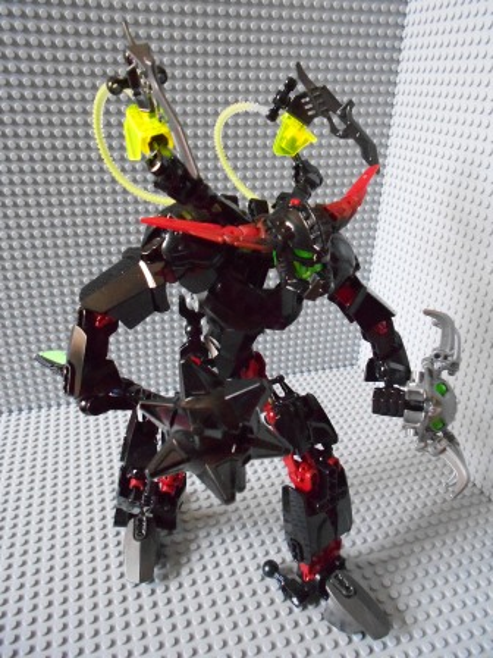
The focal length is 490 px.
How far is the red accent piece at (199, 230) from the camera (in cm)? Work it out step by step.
Edge pixels: (140, 222), (267, 239)
Real span ≈ 6.0 cm
Span in pixels = √((267 - 140)² + (239 - 222)²) = 128 px
Depth = focal length · real span / span in pixels = 490 · 6.0 / 128 = 23.0 cm
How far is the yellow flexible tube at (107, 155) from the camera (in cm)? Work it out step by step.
Edge pixels: (99, 88), (166, 205)
Real span ≈ 7.3 cm
Span in pixels = √((166 - 99)² + (205 - 88)²) = 135 px
Depth = focal length · real span / span in pixels = 490 · 7.3 / 135 = 26.5 cm
